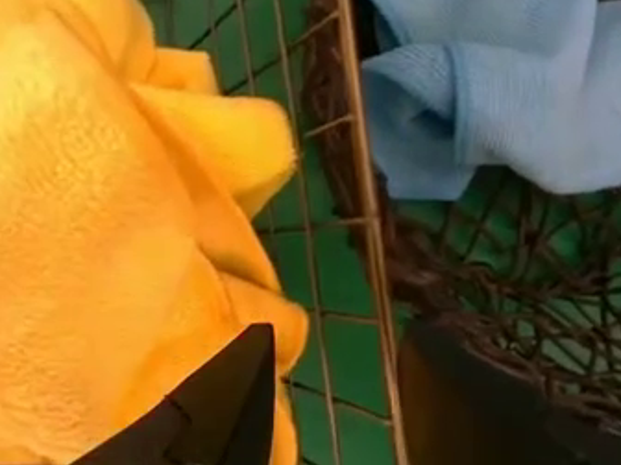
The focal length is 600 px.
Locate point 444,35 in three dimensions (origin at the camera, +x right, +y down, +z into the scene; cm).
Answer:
(5.6, -8.3, 25.9)

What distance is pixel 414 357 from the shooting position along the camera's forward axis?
9.1cm

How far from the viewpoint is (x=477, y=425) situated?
0.07 m

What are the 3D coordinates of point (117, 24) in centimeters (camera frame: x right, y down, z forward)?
(-5.5, -5.9, 16.8)

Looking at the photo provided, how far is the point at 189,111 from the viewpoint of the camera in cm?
16.9

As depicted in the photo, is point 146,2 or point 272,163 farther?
point 146,2

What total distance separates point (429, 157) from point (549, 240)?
9.9 centimetres

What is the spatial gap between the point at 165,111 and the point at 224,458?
0.406 feet

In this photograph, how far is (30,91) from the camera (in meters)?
0.14

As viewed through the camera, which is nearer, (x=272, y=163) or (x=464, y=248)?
(x=272, y=163)

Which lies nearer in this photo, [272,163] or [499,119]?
[272,163]

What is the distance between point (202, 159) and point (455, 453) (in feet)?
0.39

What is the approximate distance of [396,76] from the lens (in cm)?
24.5

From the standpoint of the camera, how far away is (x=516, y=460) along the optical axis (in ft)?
0.21

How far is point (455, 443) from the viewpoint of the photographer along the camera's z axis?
0.08 m

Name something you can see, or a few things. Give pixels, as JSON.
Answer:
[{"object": "wire basket", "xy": [355, 189]}]

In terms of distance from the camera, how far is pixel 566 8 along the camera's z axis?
0.831 ft
